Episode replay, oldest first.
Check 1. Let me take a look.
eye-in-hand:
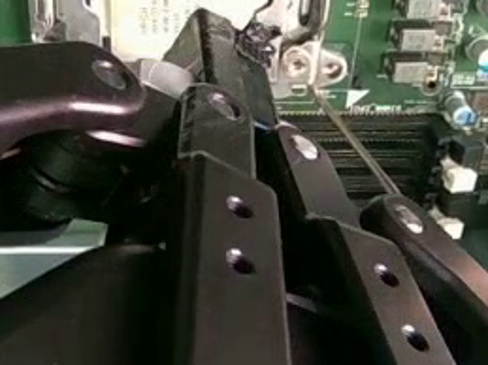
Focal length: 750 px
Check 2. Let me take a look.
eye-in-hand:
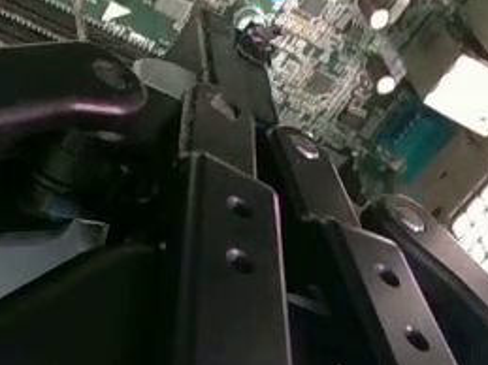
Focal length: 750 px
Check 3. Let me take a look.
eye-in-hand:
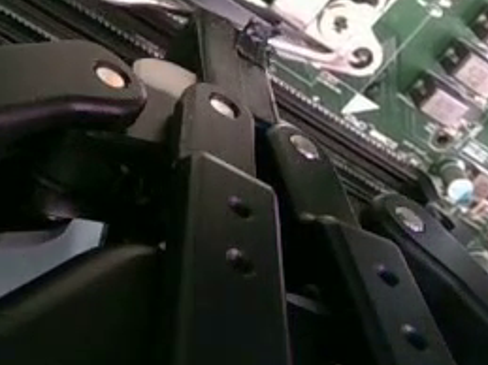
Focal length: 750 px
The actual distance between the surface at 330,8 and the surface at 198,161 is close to 3 inches.
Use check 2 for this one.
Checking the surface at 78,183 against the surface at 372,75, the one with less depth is the surface at 78,183.
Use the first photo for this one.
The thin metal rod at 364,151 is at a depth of 10 inches.
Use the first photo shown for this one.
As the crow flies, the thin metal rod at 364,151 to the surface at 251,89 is 4 inches.
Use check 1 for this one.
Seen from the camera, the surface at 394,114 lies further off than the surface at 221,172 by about 6 inches.
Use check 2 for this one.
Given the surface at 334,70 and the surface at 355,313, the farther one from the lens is the surface at 334,70.
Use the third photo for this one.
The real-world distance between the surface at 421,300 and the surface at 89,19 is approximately 4 inches.
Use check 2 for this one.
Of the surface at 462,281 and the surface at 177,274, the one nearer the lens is the surface at 177,274.
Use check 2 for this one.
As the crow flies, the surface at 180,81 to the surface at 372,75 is 4 inches.
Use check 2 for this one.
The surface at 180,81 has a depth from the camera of 5 inches.
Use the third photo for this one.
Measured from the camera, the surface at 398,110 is 7 inches away.
